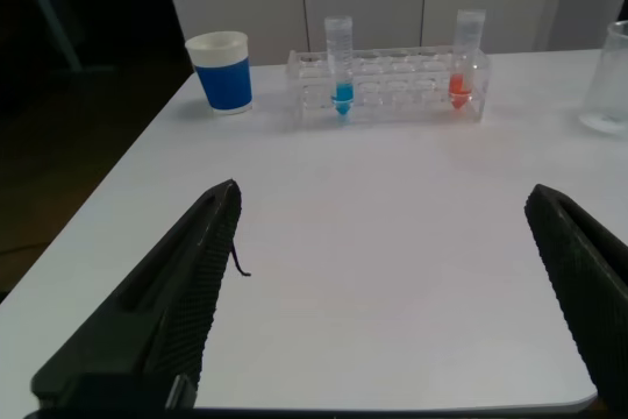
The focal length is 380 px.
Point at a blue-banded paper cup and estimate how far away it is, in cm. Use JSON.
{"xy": [216, 48], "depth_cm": 44.4}
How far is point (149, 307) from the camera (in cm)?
7.2
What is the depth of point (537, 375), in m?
0.23
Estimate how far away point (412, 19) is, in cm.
127.1
